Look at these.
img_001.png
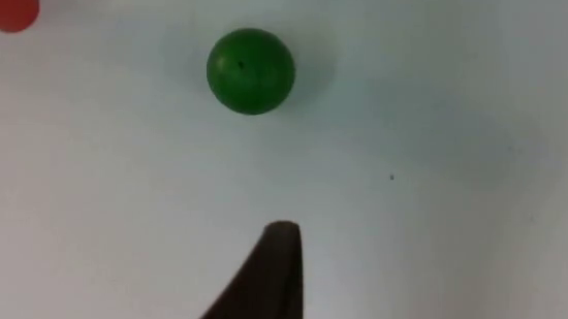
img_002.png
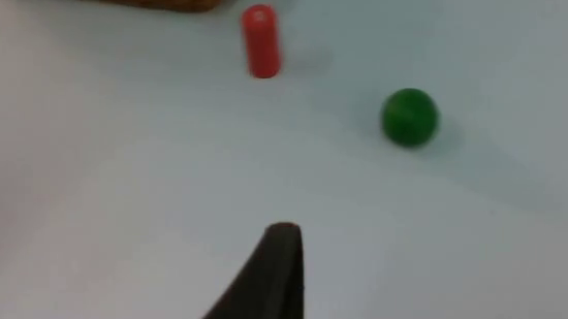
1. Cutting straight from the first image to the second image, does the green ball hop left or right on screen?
Right.
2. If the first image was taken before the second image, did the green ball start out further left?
Yes.
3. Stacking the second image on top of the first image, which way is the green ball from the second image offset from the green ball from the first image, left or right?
Right.
